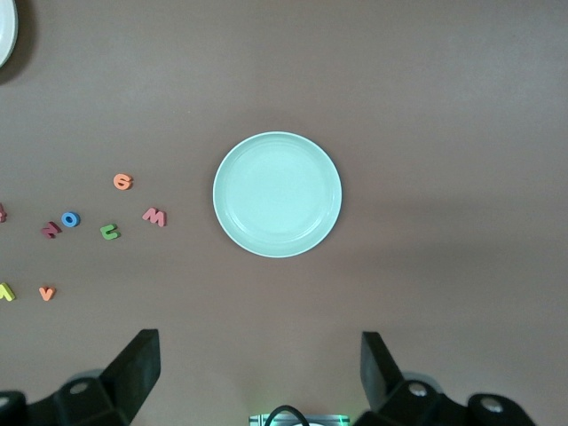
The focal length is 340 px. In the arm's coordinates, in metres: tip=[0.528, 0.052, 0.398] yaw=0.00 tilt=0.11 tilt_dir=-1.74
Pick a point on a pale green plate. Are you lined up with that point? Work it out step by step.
Pale green plate: pixel (277, 194)
Spot straight below the gripper: (281, 195)
Gap right in the image: about -0.007 m
Gap up in the image: about 0.001 m
Image right, in the arm's axes = (cos(yaw), sin(yaw)) = (cos(0.00), sin(0.00)) = (1.000, 0.000)
Image up, in the arm's axes = (-sin(yaw), cos(yaw)) = (0.000, 1.000)
Move = gap right * image right + gap up * image up = -0.007 * (1.000, 0.000) + 0.001 * (0.000, 1.000) = (-0.007, 0.001) m
Goal = tip + move = (0.528, 0.052) + (-0.007, 0.001) = (0.521, 0.053) m
Length of the move = sqrt((-0.007)^2 + 0.001^2) = 0.007 m
Lined up (within 0.02 m)? 0.007 < 0.02, so yes
